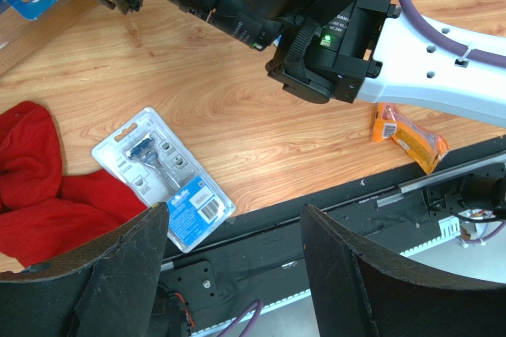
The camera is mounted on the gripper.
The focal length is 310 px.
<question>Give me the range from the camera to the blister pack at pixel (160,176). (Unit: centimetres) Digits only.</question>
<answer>42.6</answer>
